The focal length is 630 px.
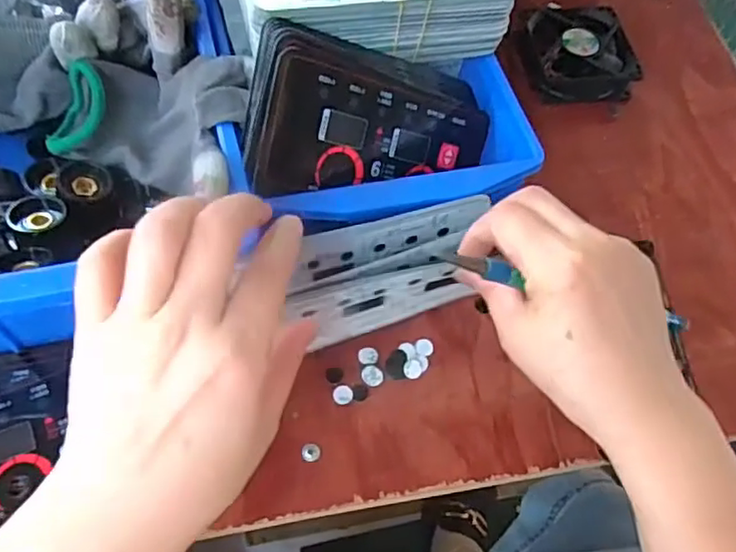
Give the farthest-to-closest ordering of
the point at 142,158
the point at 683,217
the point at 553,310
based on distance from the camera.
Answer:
the point at 683,217 → the point at 142,158 → the point at 553,310

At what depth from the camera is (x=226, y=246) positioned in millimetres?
240

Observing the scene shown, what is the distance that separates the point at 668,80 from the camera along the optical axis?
0.524 metres

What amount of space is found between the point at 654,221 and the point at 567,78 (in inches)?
5.05

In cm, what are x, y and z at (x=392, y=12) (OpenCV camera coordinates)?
(1.4, -14.6, 36.2)

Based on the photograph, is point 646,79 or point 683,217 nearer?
point 683,217

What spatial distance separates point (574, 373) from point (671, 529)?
7.6cm

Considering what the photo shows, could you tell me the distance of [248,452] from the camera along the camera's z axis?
0.780ft

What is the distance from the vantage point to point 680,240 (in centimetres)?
44.3

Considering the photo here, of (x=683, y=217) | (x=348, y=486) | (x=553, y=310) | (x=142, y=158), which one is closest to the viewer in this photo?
(x=553, y=310)

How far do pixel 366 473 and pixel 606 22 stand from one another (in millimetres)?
405

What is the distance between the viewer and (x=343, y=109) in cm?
35.0

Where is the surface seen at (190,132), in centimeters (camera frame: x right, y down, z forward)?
(-10.0, -8.0, 36.0)

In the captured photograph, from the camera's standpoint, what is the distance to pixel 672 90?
51.9 centimetres

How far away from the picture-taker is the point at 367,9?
1.171ft

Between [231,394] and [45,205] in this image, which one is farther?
[45,205]

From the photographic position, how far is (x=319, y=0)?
346 mm

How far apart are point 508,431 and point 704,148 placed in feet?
0.935

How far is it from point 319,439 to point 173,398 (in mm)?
147

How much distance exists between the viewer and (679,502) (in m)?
0.256

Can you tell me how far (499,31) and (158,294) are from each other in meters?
0.277

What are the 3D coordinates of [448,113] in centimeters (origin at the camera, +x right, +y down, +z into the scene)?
(4.9, -9.8, 38.9)
